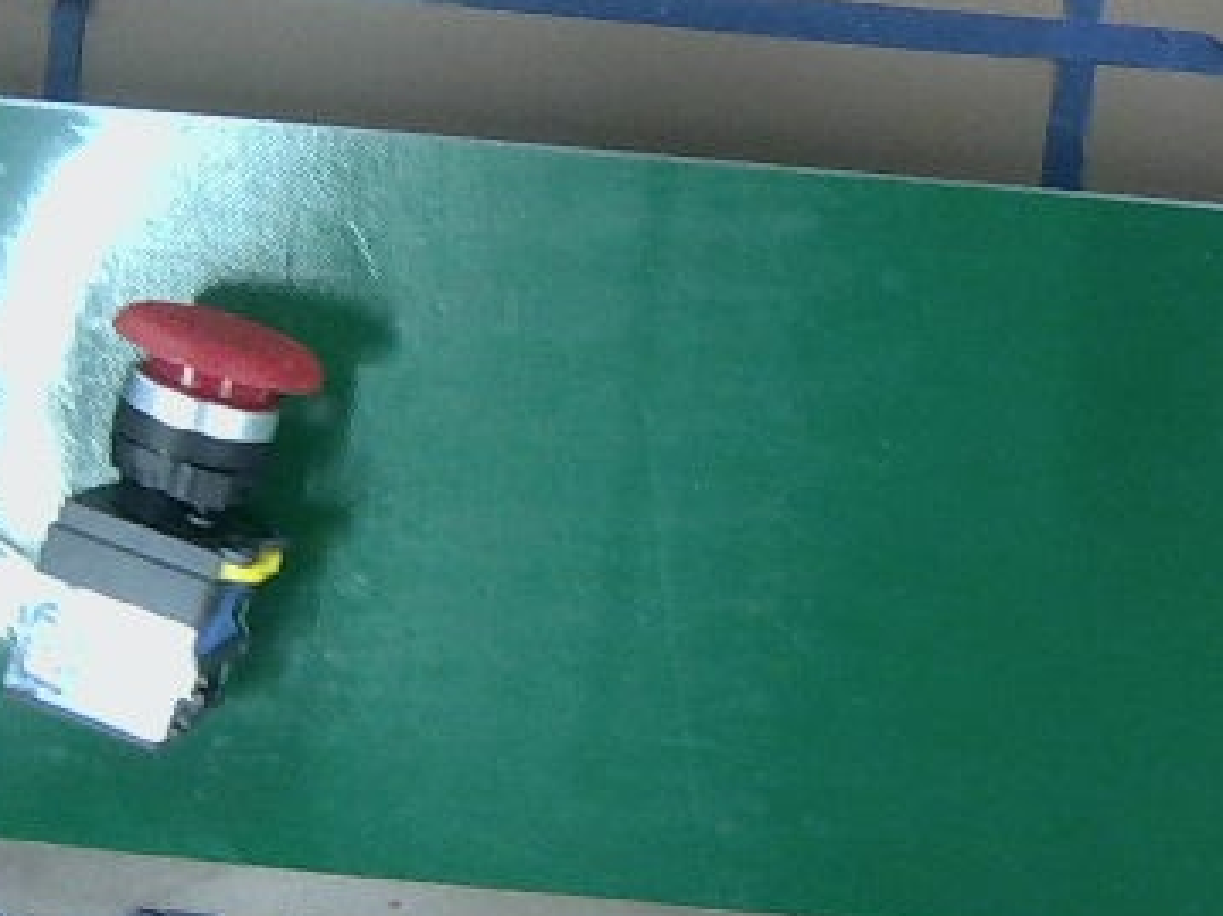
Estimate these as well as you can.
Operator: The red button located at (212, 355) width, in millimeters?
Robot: Just about 18 mm.
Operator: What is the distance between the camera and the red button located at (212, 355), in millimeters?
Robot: The camera is 299 mm from the red button located at (212, 355).
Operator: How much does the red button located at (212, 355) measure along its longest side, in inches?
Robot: It comes to about 1.6 in.
